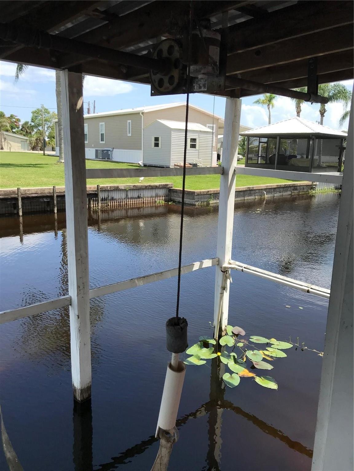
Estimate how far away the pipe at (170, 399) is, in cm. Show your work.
Opposite edges: (178, 360), (166, 430)
Real size ≈ 25.1 cm
Size in the image = √((178 - 166)² + (430 - 360)²) = 71 px
Focal length ≈ 380 px
Depth = focal length · real size / size in the image = 380 · 25.1 / 71 = 134.3 cm
